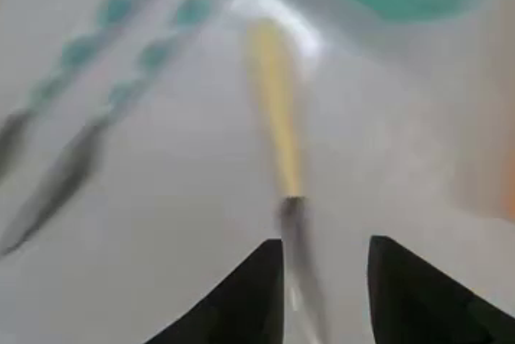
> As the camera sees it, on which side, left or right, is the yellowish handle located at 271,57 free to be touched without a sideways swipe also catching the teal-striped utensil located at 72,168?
right
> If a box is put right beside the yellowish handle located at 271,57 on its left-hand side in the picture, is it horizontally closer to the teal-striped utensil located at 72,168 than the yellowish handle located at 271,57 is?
yes
